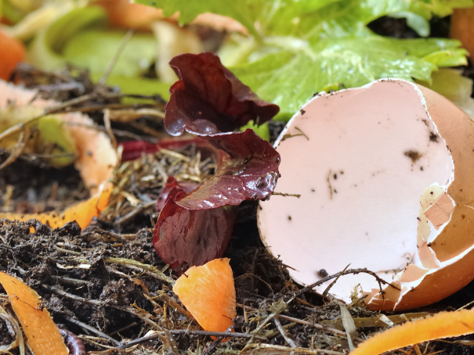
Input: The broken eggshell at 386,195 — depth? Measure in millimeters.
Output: 152 millimeters
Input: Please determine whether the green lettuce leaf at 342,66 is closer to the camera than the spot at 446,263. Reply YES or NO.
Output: NO
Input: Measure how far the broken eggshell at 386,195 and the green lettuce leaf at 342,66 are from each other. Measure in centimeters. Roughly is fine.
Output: 3 centimeters
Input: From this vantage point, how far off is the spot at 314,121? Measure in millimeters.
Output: 145 millimeters
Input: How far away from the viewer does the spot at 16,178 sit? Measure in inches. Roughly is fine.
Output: 8 inches
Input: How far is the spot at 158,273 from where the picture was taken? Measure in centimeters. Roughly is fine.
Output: 14 centimeters
